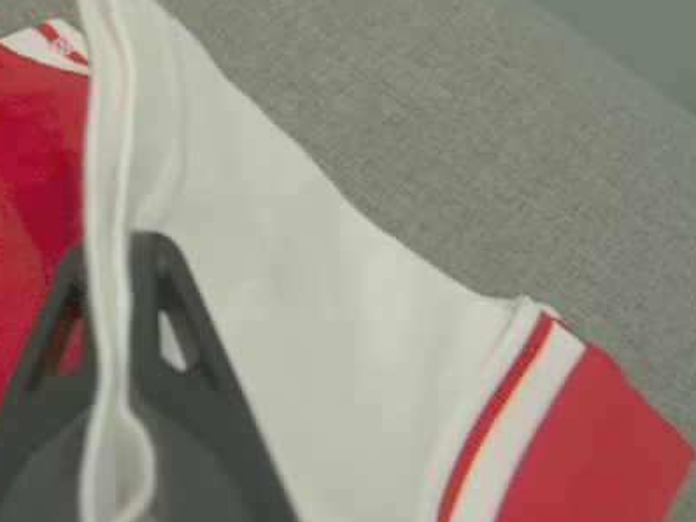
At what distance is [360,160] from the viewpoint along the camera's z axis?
0.22m

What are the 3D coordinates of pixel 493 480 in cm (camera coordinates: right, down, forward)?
(2.5, 4.1, 17.8)

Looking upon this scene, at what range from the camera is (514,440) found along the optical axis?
184mm

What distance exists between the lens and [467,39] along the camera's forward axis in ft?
0.90

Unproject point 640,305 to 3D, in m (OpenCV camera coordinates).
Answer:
(0.067, 0.010, 0.236)

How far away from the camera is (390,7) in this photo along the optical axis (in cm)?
26.4

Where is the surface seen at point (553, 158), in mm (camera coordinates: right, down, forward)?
(53, -28, 254)

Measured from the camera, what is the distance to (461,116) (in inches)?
9.79

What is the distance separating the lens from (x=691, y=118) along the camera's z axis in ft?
1.04

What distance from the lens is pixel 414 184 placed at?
225 millimetres

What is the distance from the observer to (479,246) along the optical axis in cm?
22.3

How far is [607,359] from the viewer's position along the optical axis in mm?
205
